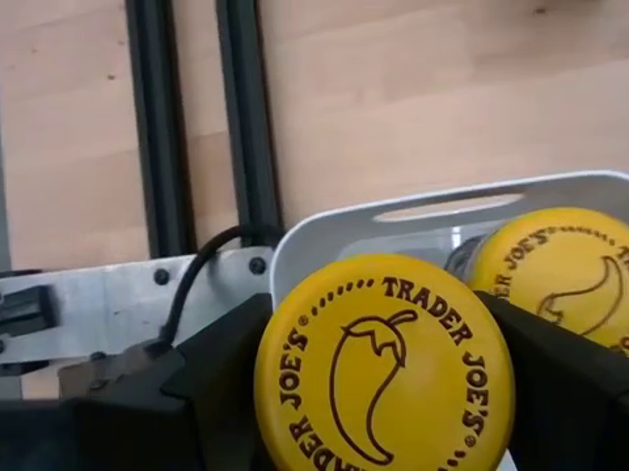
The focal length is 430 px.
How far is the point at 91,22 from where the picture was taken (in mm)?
266

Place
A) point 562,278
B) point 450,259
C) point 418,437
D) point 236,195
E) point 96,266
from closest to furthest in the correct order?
point 418,437 → point 562,278 → point 450,259 → point 236,195 → point 96,266

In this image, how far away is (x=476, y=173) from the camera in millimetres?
221

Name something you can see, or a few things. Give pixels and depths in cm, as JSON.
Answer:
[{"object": "yellow-lid jar", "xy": [383, 370], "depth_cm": 7.4}]

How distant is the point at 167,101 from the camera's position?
0.240 metres

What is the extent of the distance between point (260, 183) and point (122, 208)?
0.090 m

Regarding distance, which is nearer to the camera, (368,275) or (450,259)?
(368,275)

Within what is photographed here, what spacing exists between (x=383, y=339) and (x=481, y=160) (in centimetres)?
17.4

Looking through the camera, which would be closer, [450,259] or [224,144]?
[450,259]

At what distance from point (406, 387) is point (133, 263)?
0.643 ft

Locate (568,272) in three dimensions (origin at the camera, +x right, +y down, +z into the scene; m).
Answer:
(0.066, 0.010, 0.108)

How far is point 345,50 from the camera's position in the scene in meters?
0.238

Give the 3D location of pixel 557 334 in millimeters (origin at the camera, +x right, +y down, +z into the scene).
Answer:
(44, 18, 75)

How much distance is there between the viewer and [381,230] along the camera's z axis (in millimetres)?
193

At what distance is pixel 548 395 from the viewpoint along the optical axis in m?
0.069

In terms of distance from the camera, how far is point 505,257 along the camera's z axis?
11.3 cm

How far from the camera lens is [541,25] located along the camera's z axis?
21.6 centimetres

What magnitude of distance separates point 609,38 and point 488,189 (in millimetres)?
137
